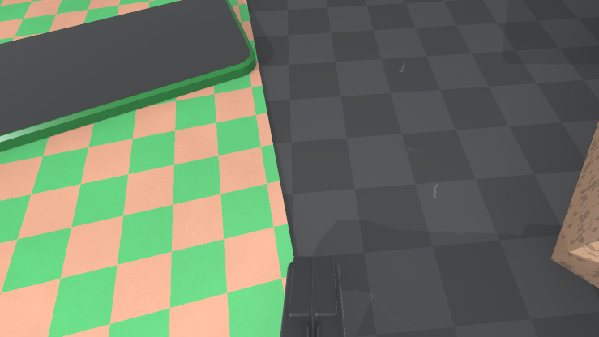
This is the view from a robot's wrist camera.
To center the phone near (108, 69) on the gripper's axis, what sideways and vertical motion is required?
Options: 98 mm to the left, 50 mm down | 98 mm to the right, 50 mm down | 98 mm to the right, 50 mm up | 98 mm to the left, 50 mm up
98 mm to the left, 50 mm up

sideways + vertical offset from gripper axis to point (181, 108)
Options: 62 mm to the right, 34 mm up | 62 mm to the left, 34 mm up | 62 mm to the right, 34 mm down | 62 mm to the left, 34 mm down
62 mm to the left, 34 mm up

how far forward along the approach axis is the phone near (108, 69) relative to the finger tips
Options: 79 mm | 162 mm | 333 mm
79 mm

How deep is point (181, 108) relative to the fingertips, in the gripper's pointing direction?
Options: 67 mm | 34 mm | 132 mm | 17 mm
67 mm

